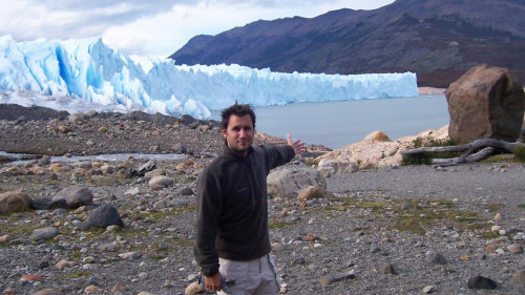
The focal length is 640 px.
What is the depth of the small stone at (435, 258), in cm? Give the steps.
Endpoints: (426, 258), (446, 258)
Real span ≈ 14.2 cm
Span in pixels = 446 − 426 = 20 px
Distance = focal length × real span / span in pixels = 640 × 14.2 / 20 = 454.4 cm
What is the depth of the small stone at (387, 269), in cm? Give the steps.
Endpoints: (379, 269), (396, 270)
Real span ≈ 11.5 cm
Span in pixels = √((396 − 379)² + (270 − 269)²) = 17 px
Distance = focal length × real span / span in pixels = 640 × 11.5 / 17 = 432.9 cm
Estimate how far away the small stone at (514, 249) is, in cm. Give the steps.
Endpoints: (507, 248), (522, 248)
Real span ≈ 11.2 cm
Span in pixels = 522 − 507 = 15 px
Distance = focal length × real span / span in pixels = 640 × 11.2 / 15 = 477.9 cm
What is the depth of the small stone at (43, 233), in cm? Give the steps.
Endpoints: (30, 236), (58, 231)
Real span ≈ 25.2 cm
Span in pixels = √((58 − 30)² + (236 − 231)²) = 28 px
Distance = focal length × real span / span in pixels = 640 × 25.2 / 28 = 576.0 cm
